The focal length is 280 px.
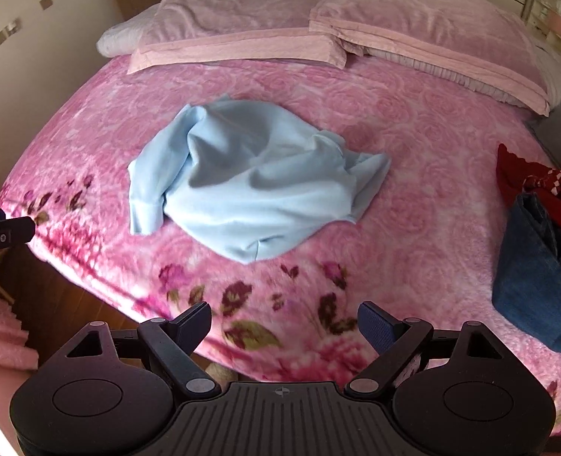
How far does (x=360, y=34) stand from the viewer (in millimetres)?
620

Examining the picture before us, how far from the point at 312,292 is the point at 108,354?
1.196ft

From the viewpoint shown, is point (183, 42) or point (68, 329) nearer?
point (183, 42)

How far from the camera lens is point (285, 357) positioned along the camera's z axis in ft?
1.19

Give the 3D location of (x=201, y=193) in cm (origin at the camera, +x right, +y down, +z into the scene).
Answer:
(-12.0, -5.3, 41.0)

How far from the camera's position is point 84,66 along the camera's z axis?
50.42 inches

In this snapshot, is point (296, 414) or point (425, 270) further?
point (425, 270)

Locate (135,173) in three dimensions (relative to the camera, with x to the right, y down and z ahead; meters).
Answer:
(-0.268, -0.103, 0.459)

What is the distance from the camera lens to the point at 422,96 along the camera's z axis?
62.2 centimetres

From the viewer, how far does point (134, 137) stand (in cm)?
63.6

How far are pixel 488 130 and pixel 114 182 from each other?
94.9 cm

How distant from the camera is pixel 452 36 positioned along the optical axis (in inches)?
20.68

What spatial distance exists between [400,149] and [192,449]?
612mm

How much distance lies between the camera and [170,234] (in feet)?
1.56

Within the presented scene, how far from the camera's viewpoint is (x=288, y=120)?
594 mm

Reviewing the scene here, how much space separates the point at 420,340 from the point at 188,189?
1.298ft

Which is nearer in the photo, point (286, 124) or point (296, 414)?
point (296, 414)
